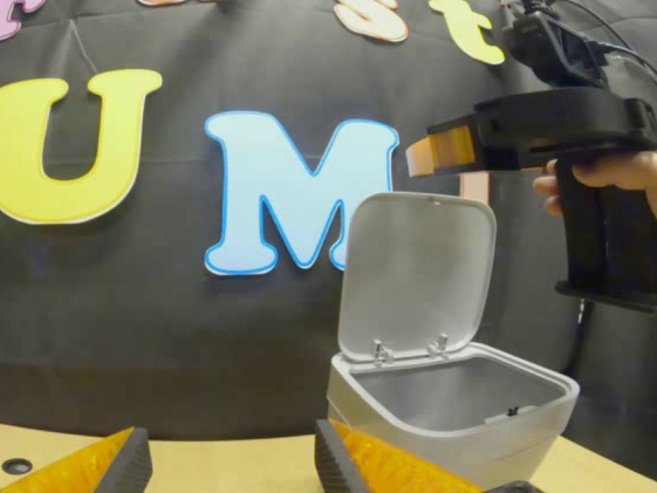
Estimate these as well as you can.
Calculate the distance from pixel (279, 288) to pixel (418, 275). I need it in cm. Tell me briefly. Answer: Straight line: 29.5 centimetres.
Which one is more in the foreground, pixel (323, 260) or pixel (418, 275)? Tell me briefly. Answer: It's pixel (418, 275).
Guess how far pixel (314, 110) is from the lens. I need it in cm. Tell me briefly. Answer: Pixel (314, 110) sits about 76.0 centimetres away.
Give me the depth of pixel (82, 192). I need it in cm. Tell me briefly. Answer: I'd say 55.9 centimetres.
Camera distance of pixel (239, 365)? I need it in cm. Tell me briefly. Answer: 65.0 centimetres, roughly.
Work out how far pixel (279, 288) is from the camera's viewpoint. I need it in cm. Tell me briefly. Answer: Estimated at 68.0 centimetres.
